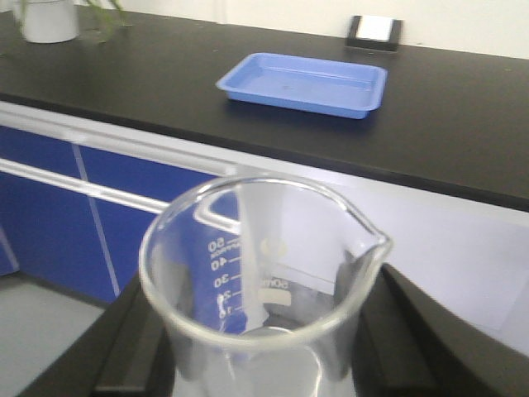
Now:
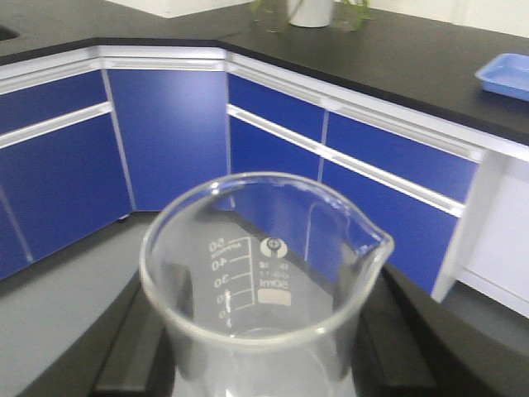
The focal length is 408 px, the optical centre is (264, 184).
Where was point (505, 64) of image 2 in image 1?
[254, 65]
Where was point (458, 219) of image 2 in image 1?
[239, 236]
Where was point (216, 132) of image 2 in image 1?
out of view
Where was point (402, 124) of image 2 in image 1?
[156, 149]
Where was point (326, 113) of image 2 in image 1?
[75, 147]
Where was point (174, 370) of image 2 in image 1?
on the gripper
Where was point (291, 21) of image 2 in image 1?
[27, 37]
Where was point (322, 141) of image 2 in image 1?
[83, 178]
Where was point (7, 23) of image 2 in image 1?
out of view
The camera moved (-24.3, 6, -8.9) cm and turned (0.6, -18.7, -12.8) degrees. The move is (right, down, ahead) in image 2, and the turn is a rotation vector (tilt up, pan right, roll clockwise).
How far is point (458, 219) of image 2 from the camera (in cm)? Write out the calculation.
Same point in image 1: (239, 236)
Lens distortion: small
Corrected for the turn = (239, 236) rotated by (-0.6, 18.7, 12.8) degrees = (362, 250)
Parallax in x = 362 - 458 = -96 px
Pixels from centre = 362 - 264 = 98 px
Depth = (focal length * move right - pixels from centre * move ahead) / parallax = (408 * (-24.3) - 98 * (-8.9)) / (-96) = (-9914.4 - (-872.2)) / (-96) = -9042.2 / (-96) = 94.2 cm
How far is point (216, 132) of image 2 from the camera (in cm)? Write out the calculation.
Same point in image 1: out of view, so can't triangulate
Estimated depth: about 141.1 cm
